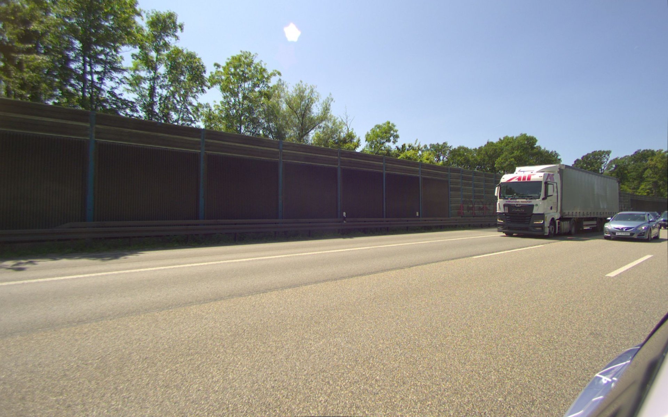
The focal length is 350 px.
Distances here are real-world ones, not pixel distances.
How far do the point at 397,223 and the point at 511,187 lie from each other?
6898 millimetres

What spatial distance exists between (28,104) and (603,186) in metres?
32.4

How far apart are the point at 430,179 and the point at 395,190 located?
171 inches

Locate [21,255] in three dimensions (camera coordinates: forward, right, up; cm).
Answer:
(995, -888, -143)

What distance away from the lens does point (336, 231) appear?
19109 millimetres

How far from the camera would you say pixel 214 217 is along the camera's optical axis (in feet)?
50.1

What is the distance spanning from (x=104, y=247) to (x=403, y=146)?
2464 cm

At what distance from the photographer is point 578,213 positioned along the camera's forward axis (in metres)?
21.0

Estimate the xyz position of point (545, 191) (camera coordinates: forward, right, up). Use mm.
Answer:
(17826, 11113, 661)

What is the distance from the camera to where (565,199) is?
19.6 metres

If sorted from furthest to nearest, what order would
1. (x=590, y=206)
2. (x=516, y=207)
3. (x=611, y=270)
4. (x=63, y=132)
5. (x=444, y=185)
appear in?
(x=444, y=185) → (x=590, y=206) → (x=516, y=207) → (x=63, y=132) → (x=611, y=270)

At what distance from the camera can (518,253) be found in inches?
448

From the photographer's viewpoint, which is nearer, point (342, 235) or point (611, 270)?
point (611, 270)

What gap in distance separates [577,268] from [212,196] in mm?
13294

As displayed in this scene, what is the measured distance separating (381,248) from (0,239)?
1164 centimetres

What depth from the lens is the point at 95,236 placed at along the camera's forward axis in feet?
37.3

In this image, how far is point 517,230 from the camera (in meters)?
18.8

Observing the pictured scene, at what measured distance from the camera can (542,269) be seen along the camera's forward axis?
8.32 m

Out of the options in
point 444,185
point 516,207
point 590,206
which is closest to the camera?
point 516,207

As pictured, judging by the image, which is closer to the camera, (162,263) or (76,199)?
(162,263)

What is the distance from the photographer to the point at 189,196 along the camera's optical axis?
14606mm

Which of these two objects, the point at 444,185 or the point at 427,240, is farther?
the point at 444,185

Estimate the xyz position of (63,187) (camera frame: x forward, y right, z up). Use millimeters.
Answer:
(11893, -9163, 581)
